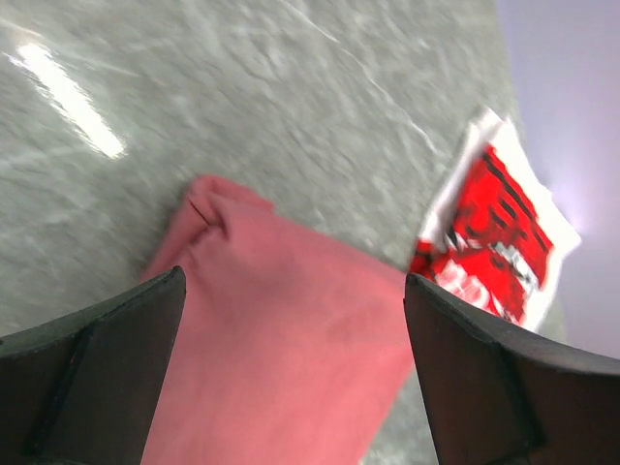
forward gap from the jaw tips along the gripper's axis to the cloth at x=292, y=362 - 35 mm
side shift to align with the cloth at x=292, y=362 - left by 8 mm
